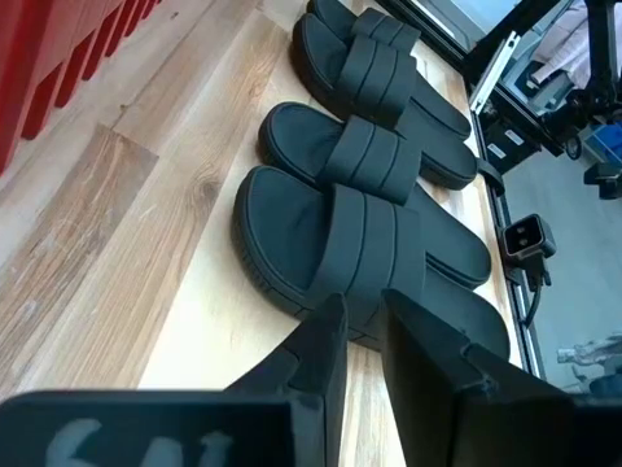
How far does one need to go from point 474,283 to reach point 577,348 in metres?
1.74

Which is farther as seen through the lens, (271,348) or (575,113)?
(575,113)

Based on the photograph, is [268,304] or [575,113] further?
[575,113]

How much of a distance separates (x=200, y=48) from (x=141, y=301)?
238 millimetres

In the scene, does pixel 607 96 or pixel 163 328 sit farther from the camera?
pixel 607 96

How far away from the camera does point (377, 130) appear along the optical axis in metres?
0.34

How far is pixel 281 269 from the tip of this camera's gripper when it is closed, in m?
0.15

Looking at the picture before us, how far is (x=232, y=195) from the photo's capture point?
0.971ft

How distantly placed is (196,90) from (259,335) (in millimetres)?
198

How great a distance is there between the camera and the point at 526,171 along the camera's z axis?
3388 millimetres

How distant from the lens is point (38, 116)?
22.1 cm

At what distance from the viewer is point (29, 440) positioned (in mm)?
36

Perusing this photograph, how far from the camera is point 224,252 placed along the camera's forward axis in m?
0.27

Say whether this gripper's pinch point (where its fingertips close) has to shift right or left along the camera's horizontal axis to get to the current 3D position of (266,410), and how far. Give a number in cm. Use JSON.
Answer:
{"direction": "left", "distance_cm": 1.9}

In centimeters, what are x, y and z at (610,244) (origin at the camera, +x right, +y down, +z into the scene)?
(273.7, 10.0, 368.1)

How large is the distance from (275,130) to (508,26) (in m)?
0.62

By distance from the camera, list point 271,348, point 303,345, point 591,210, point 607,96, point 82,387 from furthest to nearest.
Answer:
1. point 591,210
2. point 607,96
3. point 271,348
4. point 82,387
5. point 303,345

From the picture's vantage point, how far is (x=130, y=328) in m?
0.21

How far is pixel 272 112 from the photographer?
1.079 feet

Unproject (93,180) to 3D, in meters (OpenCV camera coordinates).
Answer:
(-0.122, -0.030, 0.241)

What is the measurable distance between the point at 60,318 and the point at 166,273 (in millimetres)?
56

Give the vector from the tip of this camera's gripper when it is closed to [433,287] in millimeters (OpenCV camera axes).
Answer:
(82, 22, 217)

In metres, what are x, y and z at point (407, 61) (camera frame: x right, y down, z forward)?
(0.104, -0.185, 0.448)

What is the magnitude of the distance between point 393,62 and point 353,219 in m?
0.25

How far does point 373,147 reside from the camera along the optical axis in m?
0.33

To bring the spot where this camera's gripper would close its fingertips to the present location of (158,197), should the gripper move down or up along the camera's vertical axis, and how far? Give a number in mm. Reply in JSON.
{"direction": "up", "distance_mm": 42}

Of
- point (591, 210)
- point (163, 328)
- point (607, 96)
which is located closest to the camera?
point (163, 328)
